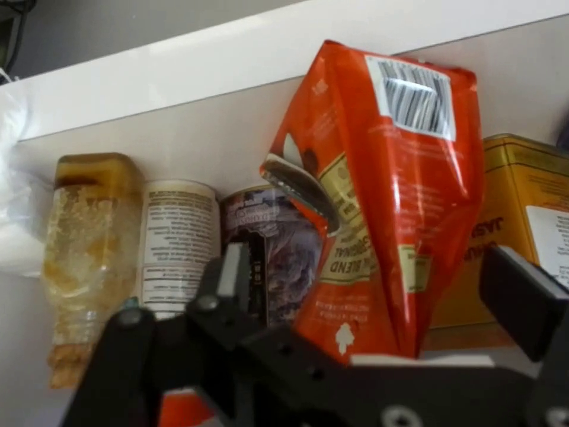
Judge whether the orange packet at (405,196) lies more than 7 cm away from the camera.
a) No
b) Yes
b)
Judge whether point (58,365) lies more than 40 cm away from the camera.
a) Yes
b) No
b)
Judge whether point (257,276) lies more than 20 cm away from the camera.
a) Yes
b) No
a)
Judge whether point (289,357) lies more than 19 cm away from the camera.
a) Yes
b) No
b)
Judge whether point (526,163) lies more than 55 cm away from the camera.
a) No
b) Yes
a)
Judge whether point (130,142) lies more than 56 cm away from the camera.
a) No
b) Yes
a)
